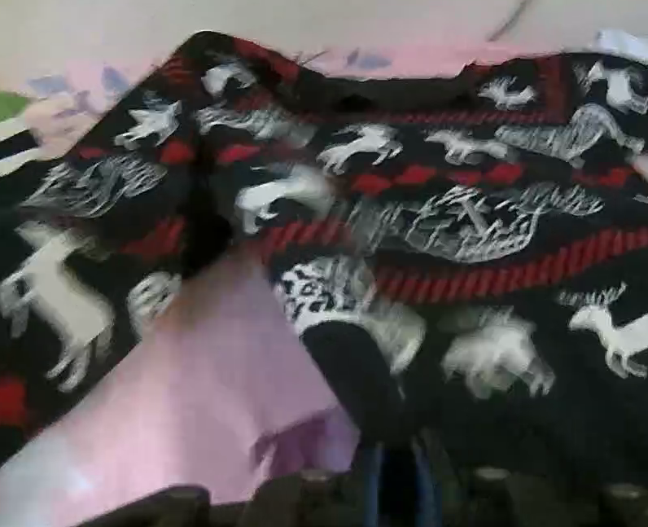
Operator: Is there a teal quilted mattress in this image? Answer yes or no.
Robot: No
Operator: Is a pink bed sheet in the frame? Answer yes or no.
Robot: Yes
